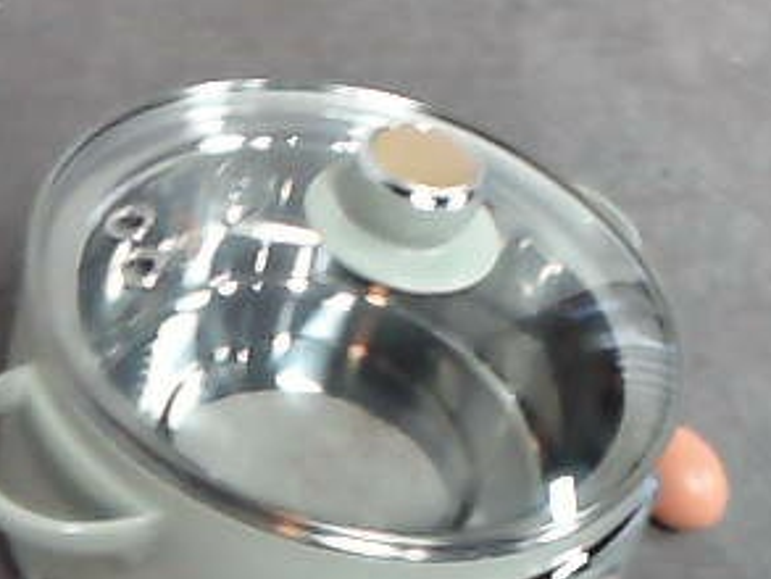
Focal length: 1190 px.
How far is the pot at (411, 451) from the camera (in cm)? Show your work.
Physical size ≈ 22.4 cm
Endpoints: (18, 304), (641, 538)
Size in the image = √((641 − 18)² + (538 − 304)²) = 665 px
Depth = focal length × physical size / size in the image = 1190 × 22.4 / 665 = 40.1 cm
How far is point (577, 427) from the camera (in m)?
0.49
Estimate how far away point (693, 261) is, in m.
0.76
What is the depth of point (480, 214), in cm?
40.8
